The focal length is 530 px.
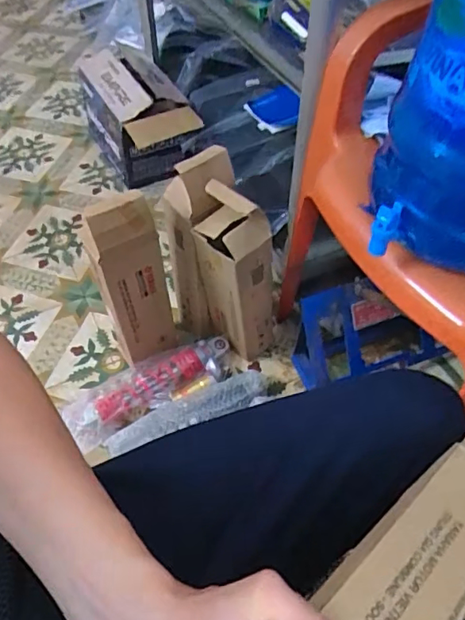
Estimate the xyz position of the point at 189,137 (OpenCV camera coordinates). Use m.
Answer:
(-0.100, -0.393, 1.204)

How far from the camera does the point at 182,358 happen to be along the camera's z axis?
99.9cm

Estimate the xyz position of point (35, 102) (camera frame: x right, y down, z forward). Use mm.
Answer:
(-540, -567, 1423)

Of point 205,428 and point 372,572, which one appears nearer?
point 372,572

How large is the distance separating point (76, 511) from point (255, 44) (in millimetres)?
942

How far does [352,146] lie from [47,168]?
87.0 cm

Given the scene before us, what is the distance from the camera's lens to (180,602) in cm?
28.5

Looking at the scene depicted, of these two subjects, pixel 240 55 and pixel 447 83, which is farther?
pixel 240 55

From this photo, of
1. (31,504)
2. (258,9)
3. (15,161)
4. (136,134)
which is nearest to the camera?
(31,504)

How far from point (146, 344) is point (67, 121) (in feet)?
2.528

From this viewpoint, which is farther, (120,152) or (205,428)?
(120,152)

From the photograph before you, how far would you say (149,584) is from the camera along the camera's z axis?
0.290m

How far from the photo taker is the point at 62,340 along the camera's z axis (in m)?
1.069

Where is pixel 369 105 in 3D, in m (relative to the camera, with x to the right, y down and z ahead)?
(0.193, -0.289, 0.758)

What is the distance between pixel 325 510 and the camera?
1.356 feet

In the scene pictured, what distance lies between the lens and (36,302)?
3.692 feet

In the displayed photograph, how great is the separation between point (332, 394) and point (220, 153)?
462 mm

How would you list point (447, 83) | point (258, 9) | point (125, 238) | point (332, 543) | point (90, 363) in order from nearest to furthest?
point (332, 543) → point (447, 83) → point (125, 238) → point (258, 9) → point (90, 363)

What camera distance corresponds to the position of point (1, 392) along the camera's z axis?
0.317 metres

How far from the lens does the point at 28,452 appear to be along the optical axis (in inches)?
12.13

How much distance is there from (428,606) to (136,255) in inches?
23.83

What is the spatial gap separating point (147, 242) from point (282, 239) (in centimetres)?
36.2

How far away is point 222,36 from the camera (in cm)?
123.2
